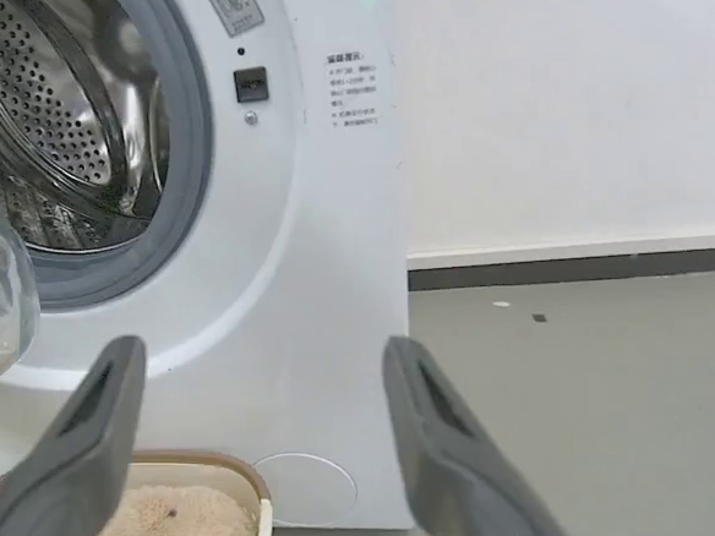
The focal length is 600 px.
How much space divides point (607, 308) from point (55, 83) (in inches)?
34.72

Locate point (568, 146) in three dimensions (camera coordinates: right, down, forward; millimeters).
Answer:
(302, -175, 951)

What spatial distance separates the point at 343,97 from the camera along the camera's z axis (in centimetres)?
40.0

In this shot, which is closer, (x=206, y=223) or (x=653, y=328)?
(x=206, y=223)

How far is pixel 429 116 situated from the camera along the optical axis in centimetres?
92.2

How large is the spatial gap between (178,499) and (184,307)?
174mm

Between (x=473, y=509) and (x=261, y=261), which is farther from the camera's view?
(x=261, y=261)

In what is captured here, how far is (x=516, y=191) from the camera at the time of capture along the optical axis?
0.981 meters

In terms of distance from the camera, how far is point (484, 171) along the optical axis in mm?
964

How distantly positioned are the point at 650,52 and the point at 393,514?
0.706m

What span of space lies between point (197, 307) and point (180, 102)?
0.171m

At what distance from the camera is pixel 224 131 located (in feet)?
1.405

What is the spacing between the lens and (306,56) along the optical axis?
38.8 cm

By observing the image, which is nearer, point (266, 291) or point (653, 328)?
point (266, 291)

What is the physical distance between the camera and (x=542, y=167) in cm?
96.4

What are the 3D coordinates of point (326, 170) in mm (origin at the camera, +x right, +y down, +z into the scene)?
(-22, -67, 423)

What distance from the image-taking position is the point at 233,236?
1.536 ft

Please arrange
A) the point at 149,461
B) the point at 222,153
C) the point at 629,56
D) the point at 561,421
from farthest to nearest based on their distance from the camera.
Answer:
the point at 629,56 > the point at 561,421 > the point at 149,461 > the point at 222,153

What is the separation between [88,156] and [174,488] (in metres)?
0.522

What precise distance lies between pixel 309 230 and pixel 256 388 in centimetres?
16.2

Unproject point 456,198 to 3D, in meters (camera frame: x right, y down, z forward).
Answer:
(0.149, -0.106, 0.984)

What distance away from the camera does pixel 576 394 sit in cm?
83.1

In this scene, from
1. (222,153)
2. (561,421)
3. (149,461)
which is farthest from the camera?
(561,421)
